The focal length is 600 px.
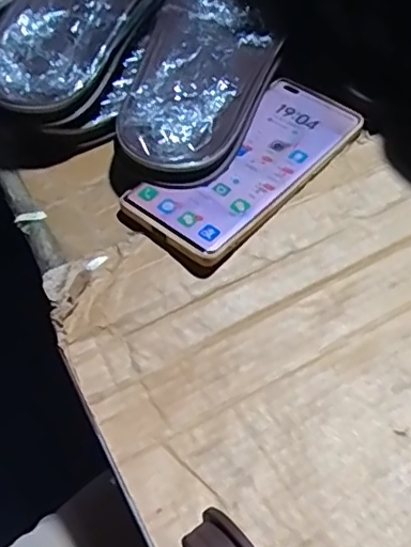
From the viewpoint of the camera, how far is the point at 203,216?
35.9 centimetres

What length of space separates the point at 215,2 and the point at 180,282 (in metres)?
0.240

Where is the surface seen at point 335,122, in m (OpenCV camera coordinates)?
(0.089, -0.104, 0.406)

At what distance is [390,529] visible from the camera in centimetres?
27.5

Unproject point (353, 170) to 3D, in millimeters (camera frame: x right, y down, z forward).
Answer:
(100, -69, 396)

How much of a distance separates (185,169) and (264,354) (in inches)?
4.80

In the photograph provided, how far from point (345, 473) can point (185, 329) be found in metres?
0.115

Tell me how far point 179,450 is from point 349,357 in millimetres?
107

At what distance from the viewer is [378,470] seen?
293mm

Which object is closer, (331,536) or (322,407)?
(331,536)

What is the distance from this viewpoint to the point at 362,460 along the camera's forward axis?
29.7 centimetres

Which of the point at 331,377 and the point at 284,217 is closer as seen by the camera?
the point at 331,377

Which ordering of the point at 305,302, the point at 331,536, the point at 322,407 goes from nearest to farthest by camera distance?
1. the point at 331,536
2. the point at 322,407
3. the point at 305,302

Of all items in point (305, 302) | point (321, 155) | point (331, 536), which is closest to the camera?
point (331, 536)

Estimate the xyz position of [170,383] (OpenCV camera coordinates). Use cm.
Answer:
(-1.8, 5.9, 32.6)

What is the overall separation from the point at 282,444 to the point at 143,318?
0.341 ft

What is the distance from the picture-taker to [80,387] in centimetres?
32.5

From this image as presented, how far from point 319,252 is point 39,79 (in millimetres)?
208

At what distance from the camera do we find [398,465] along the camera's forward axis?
293 millimetres

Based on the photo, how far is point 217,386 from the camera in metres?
0.326

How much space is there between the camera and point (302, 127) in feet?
1.330

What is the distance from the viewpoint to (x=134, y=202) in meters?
0.372

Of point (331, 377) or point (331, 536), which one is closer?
point (331, 536)
